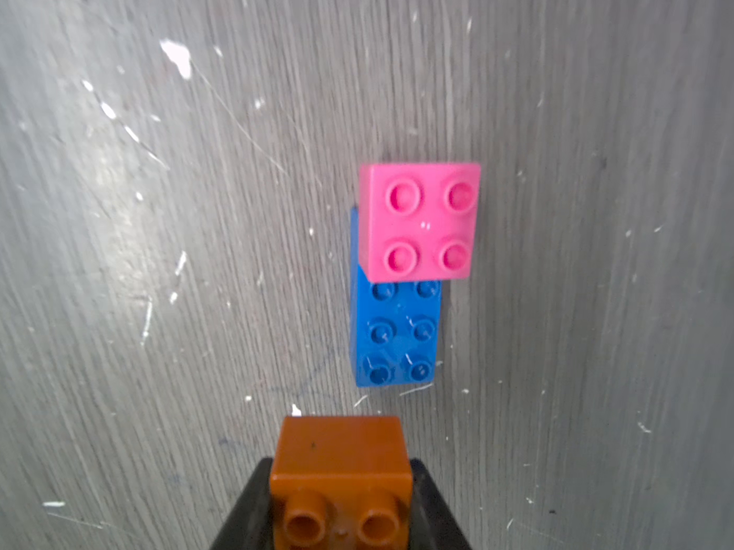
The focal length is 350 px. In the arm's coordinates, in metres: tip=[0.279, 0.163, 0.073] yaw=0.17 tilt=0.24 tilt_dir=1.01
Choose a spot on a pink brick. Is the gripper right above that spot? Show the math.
Pink brick: pixel (415, 200)
Spot straight below the gripper: (356, 475)
Offset right in the picture ≈ 0.019 m
Offset up in the picture ≈ 0.067 m
Picture right, in the arm's axes = (cos(yaw), sin(yaw)) = (cos(0.17), sin(0.17)) = (0.986, 0.169)
Picture up, in the arm's axes = (-sin(yaw), cos(yaw)) = (-0.169, 0.986)
Move = offset right × picture right + offset up × picture up = 0.019 × (0.986, 0.169) + 0.067 × (-0.169, 0.986) = (0.007, 0.069) m
New position = tip + move = (0.279, 0.163) + (0.007, 0.069) = (0.286, 0.232) m
Distance to move = √(0.007² + 0.069²) = 0.069 m
Lined up (within 0.02 m)? 0.069 ≥ 0.02, so no
